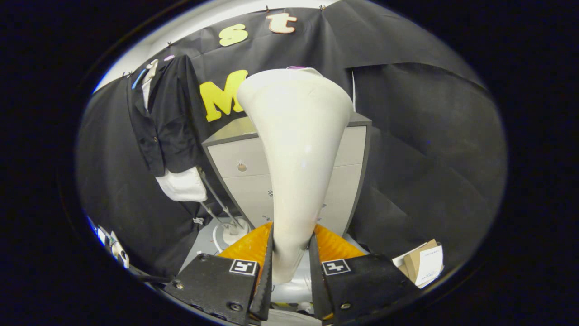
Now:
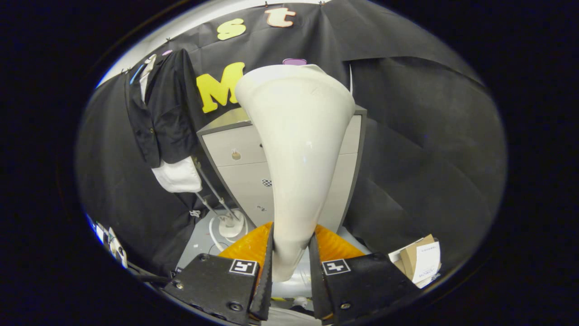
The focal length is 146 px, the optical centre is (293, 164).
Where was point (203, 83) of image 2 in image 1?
[206, 90]
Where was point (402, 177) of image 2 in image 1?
[406, 184]
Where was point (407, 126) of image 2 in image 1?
[410, 134]
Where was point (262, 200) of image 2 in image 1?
[267, 210]
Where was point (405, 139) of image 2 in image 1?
[409, 147]
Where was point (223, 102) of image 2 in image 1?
[227, 111]
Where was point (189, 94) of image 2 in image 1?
[193, 103]
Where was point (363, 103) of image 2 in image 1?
[367, 112]
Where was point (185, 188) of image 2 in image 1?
[190, 197]
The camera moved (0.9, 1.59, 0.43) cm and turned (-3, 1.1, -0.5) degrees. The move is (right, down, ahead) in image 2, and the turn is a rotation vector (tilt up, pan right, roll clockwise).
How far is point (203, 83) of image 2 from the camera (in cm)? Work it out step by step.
Match in image 1: (206, 90)
Lens distortion: too large to triangulate
Estimated depth: about 59.6 cm
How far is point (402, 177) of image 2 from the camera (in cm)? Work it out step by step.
Match in image 1: (406, 184)
Lens distortion: too large to triangulate
Estimated depth: about 54.5 cm
